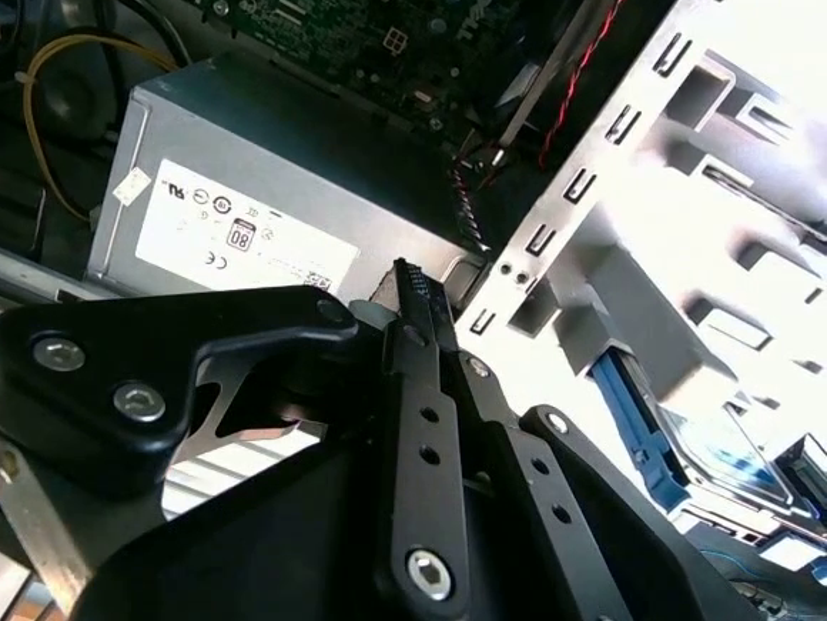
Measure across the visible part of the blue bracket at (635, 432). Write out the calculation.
Physical size ≈ 2.0 cm
Opposite edges: (623, 439), (656, 422)
Apparent size = √((656 - 623)² + (439 - 422)²) = 37 px
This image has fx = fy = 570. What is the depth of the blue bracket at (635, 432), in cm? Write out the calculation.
Depth = focal length × physical size / apparent size = 570 × 2.0 / 37 = 30.8 cm
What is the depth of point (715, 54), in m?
0.307
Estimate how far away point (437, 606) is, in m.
0.060
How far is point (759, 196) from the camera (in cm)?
34.4
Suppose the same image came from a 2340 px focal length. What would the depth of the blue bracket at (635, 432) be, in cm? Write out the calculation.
Depth = focal length × physical size / apparent size = 2340 × 2.0 / 37 = 126.5 cm
